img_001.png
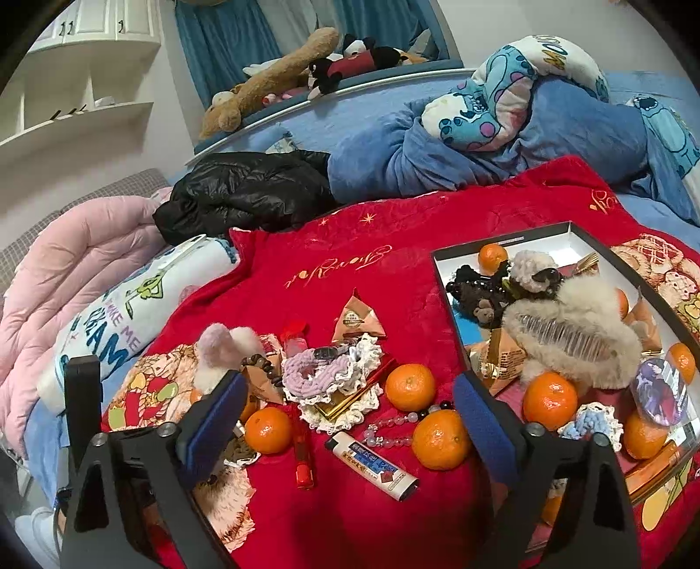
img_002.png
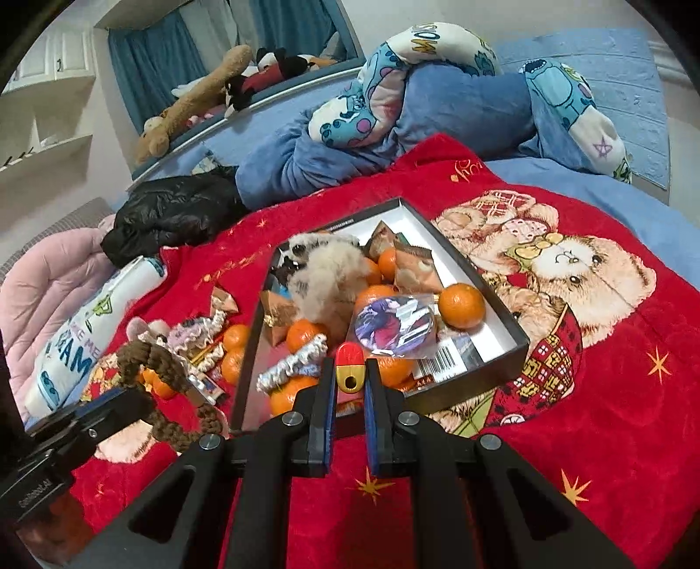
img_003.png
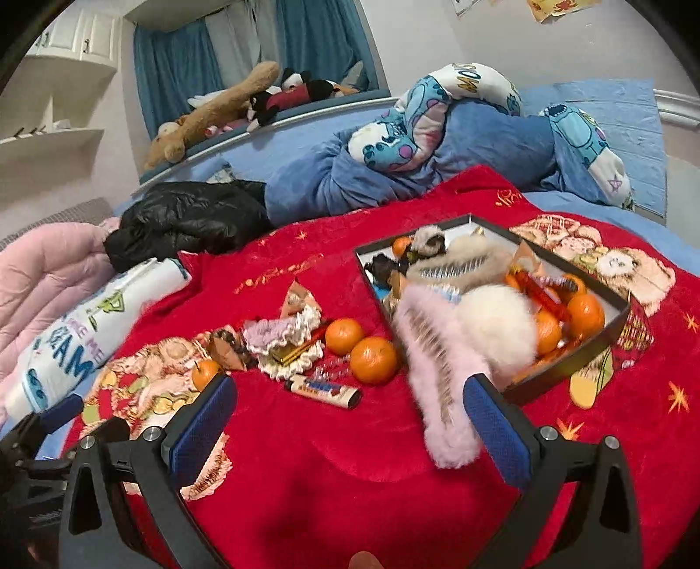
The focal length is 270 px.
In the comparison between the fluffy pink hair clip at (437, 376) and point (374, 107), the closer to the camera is the fluffy pink hair clip at (437, 376).
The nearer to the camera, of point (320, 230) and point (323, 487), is point (323, 487).
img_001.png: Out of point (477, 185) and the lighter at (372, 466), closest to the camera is the lighter at (372, 466).
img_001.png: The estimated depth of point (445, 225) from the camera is 0.438m.
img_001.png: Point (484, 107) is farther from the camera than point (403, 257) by 0.102m.
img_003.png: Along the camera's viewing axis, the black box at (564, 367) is 0.145m out.
